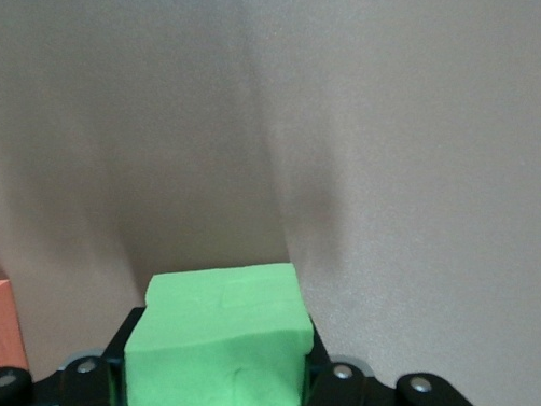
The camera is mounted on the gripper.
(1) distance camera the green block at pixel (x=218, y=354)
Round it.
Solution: Around 12 centimeters.
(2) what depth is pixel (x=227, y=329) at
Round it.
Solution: Around 13 centimeters.
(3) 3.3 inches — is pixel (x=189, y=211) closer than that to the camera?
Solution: No.
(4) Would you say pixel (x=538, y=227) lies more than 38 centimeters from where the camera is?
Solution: No.
